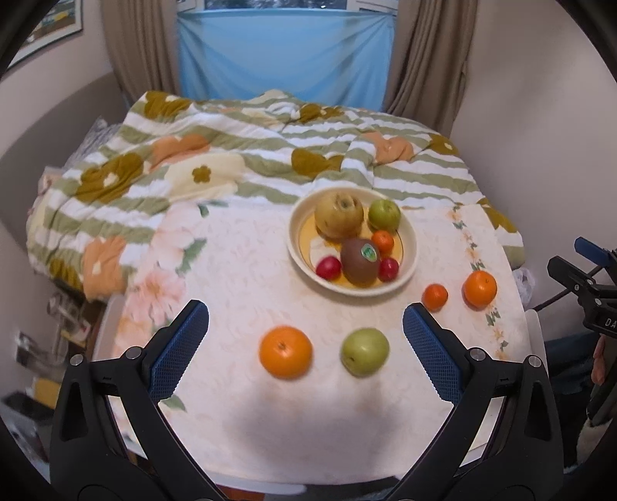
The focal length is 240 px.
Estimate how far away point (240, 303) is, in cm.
29.2
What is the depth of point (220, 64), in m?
1.125
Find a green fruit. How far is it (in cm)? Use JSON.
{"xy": [365, 350], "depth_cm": 21.9}
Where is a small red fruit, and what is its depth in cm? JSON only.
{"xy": [328, 268], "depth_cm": 30.1}
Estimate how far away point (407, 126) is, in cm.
106.9
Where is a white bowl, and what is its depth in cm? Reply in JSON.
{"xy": [303, 209], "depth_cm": 37.0}
